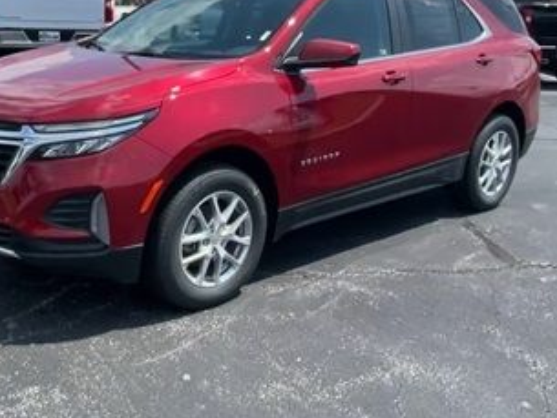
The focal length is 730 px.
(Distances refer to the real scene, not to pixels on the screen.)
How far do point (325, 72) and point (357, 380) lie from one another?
1.83m

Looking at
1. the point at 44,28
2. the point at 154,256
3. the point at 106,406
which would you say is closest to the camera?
the point at 106,406

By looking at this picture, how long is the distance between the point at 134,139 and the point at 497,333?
2.12m

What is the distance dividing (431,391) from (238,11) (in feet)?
8.26

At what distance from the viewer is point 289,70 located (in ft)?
13.3

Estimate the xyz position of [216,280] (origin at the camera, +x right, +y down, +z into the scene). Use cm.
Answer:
(-34, 38, 393)

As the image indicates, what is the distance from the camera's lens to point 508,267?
4.84 meters

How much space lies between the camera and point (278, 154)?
4.02m

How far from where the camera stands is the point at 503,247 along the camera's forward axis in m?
5.21

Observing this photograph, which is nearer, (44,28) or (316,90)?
(316,90)

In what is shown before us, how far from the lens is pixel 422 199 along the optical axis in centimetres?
629

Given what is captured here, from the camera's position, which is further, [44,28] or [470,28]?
[44,28]

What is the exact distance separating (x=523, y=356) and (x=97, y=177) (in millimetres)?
2225

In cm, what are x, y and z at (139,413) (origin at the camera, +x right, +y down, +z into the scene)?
(-57, 83, 295)

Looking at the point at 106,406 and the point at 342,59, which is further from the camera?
the point at 342,59

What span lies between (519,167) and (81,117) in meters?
5.48

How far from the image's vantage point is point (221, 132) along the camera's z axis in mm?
3676

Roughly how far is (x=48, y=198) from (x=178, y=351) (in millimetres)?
950

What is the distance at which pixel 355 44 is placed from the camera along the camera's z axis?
166 inches

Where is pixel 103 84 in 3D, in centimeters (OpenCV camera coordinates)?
(-87, -62, 355)

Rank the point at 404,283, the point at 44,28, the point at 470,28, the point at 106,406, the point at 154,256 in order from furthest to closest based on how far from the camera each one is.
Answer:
the point at 44,28
the point at 470,28
the point at 404,283
the point at 154,256
the point at 106,406

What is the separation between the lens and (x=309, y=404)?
311 centimetres

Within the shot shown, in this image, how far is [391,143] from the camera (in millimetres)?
4800
